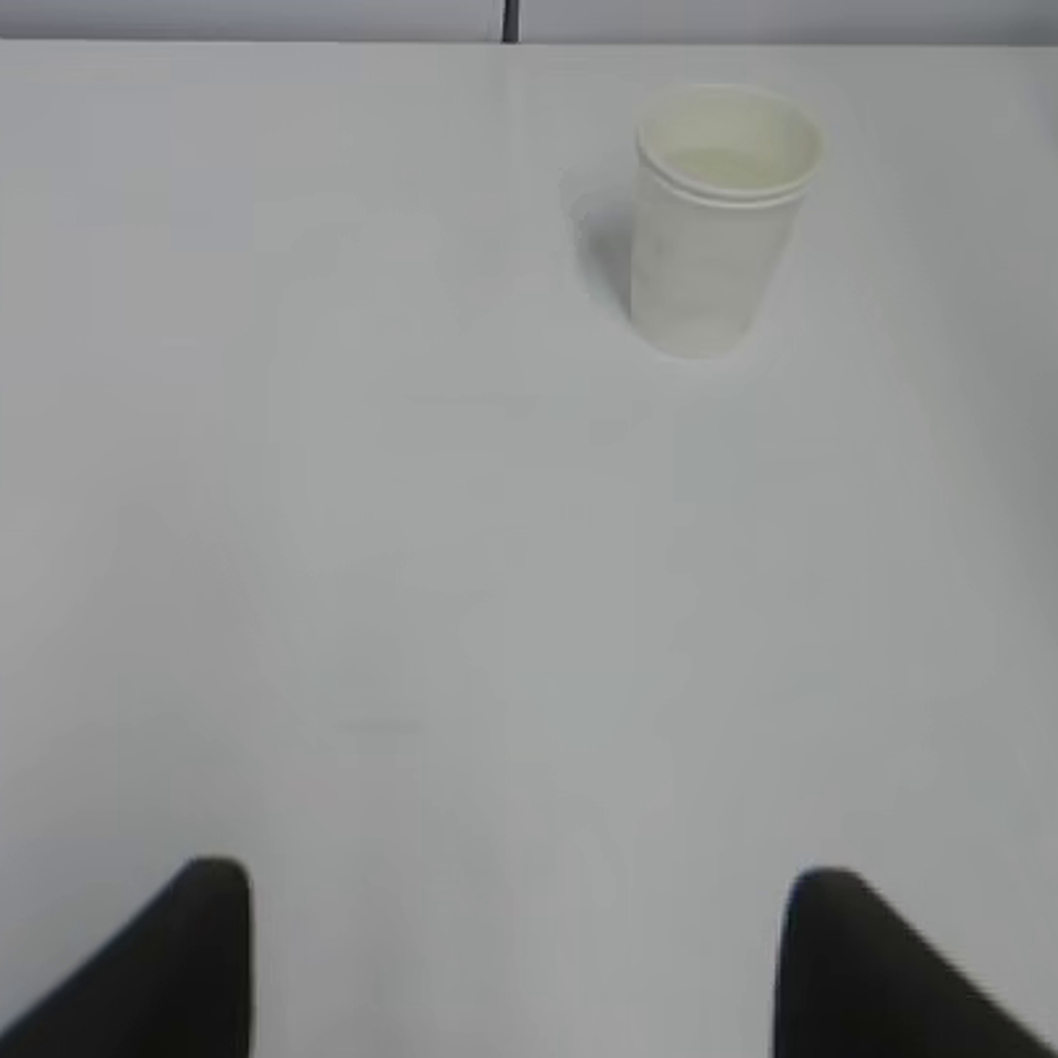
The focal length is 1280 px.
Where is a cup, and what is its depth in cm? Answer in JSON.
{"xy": [729, 155], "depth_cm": 51.6}
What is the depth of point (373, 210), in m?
0.58
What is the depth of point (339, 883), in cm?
36.9
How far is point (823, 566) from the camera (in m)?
0.46
